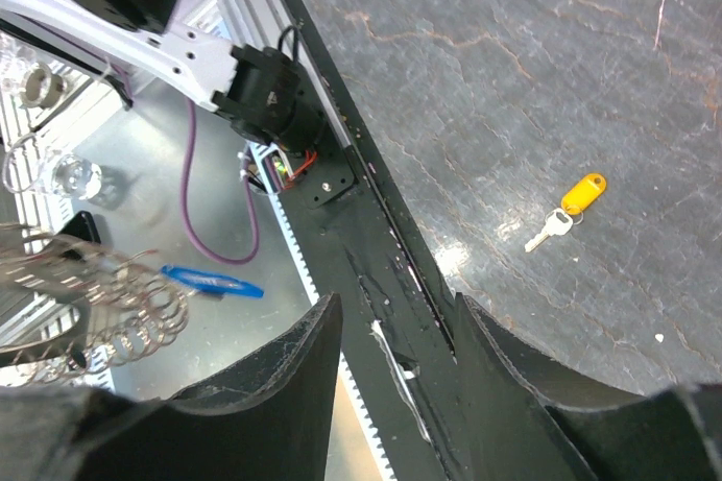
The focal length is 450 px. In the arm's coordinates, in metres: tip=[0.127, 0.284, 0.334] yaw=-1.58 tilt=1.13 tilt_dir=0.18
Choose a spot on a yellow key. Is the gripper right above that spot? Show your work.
Yellow key: at (591, 187)
Where the gripper would land: (518, 331)
Offset right in the image ≈ 0.078 m
Offset up in the image ≈ 0.135 m
Image right, in the arm's axes = (cos(yaw), sin(yaw)) = (cos(-1.58), sin(-1.58)) = (-0.009, -1.000)
Image up, in the arm's axes = (-sin(yaw), cos(yaw)) = (1.000, -0.009)
Move = offset right · image right + offset up · image up = 0.078 · (-0.009, -1.000) + 0.135 · (1.000, -0.009) = (0.134, -0.079) m
Goal = tip + move = (0.127, 0.284) + (0.134, -0.079) = (0.261, 0.205) m
Length of the move = √(0.134² + (-0.079)²) = 0.156 m
Lined up (within 0.02 m)? 0.156 ≥ 0.02, so no
